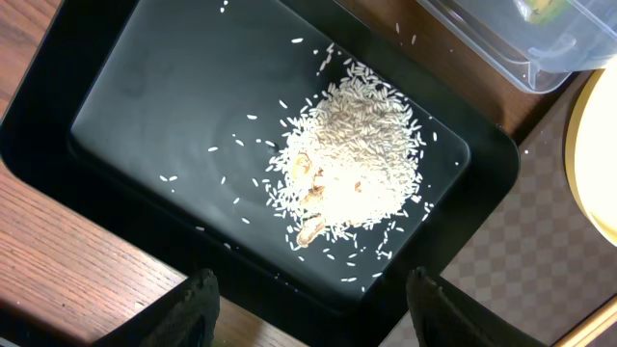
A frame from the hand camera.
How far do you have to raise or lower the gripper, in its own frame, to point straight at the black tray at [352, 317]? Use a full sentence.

For the arm to point straight at the black tray at [352, 317], its up/down shift in the end effector's frame is 0.139 meters down.

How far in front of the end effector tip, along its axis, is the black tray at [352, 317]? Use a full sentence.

Moving straight along its axis, the tool tip reaches the level of the black tray at [352, 317] after 0.101 meters.

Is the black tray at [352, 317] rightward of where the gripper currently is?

Yes.

